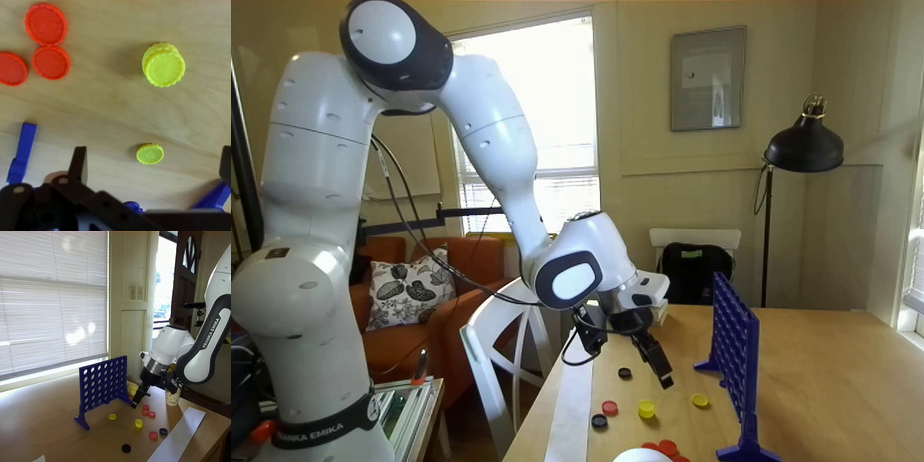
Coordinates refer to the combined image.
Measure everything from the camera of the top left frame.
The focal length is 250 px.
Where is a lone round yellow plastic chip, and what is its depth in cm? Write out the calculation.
Position in the image: (150, 153)
Edge pixels: (135, 153), (164, 153)
Size in pixels = 164 - 135 = 29 px
Real size ~ 3.4 cm
Distance = focal length * real size / size in pixels = 250 * 3.4 / 29 = 29.3 cm
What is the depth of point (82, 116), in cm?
26.5
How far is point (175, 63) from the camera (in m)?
0.209
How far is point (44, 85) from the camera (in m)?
0.238
